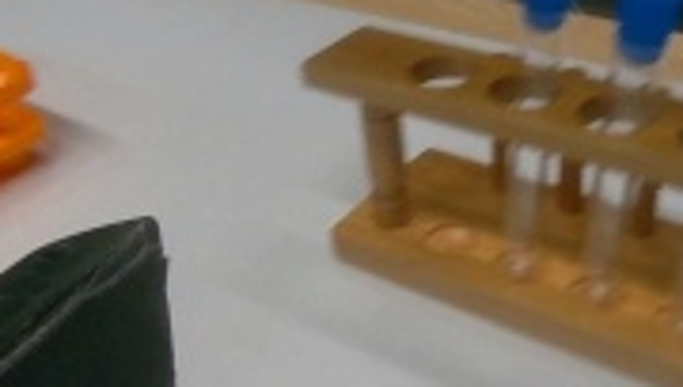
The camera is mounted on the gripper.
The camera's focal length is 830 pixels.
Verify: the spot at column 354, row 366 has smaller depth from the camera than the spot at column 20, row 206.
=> Yes
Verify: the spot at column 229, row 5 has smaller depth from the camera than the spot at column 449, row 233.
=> No
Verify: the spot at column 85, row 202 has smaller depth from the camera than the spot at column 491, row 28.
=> Yes
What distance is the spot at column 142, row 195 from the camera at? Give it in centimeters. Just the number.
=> 38.4
